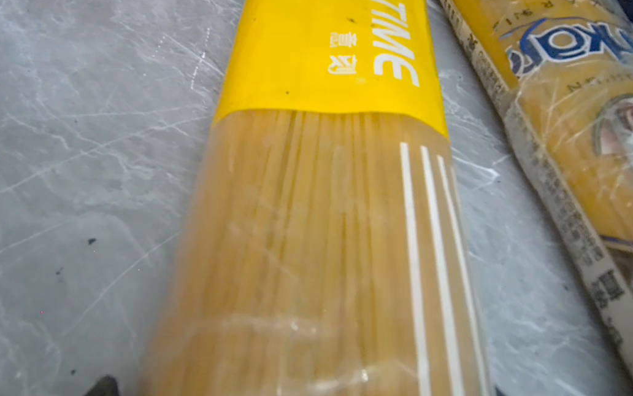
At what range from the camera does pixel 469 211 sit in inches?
5.69

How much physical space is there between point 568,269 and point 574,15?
93mm

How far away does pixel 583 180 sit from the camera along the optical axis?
5.07 inches

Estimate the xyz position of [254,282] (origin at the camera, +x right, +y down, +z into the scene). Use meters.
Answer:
(-0.013, 0.016, 0.086)

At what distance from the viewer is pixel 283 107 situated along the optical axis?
0.119m

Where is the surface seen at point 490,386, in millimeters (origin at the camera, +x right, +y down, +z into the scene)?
(34, 34, 85)

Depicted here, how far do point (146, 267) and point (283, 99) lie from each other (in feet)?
0.202

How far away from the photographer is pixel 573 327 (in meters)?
0.126

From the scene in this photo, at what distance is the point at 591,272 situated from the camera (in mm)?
123

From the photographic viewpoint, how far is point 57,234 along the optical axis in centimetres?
12.3

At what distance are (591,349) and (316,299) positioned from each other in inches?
3.47

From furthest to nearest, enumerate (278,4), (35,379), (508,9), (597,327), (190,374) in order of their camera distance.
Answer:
(508,9)
(278,4)
(597,327)
(35,379)
(190,374)

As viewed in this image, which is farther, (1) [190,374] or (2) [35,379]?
(2) [35,379]

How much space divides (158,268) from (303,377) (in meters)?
0.065

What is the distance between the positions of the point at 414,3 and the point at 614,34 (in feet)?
0.245

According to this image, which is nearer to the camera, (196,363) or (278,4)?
(196,363)

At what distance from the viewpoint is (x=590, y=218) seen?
124 mm

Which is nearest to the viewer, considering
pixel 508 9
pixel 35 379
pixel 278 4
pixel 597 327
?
pixel 35 379

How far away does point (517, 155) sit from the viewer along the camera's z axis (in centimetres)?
15.5

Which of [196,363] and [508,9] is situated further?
[508,9]

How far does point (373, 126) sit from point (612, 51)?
0.332 feet

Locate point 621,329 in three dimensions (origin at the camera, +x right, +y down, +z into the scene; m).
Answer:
(0.079, 0.031, 0.114)

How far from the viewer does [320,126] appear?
0.114m
